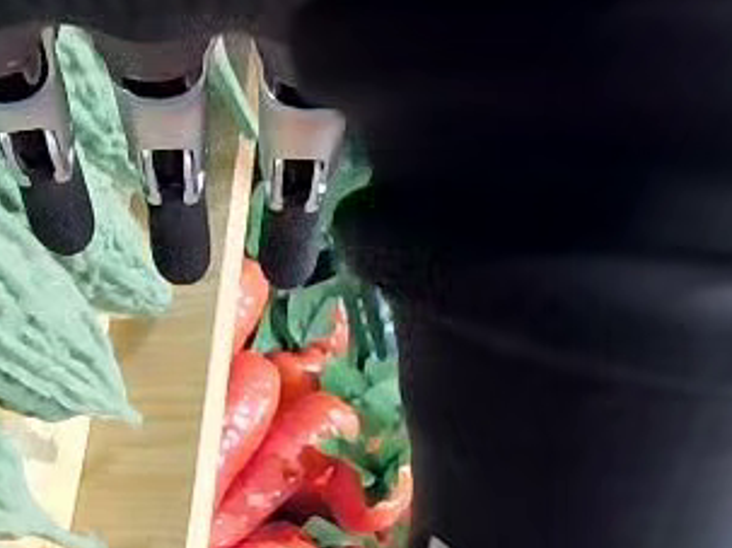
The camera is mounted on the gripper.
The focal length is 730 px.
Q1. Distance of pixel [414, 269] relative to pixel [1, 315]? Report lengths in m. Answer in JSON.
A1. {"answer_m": 0.152}

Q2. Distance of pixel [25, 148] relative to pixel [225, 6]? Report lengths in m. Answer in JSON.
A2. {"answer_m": 0.080}

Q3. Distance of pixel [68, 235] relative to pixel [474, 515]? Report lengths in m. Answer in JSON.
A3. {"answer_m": 0.120}

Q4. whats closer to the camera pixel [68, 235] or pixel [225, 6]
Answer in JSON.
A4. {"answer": "pixel [225, 6]"}

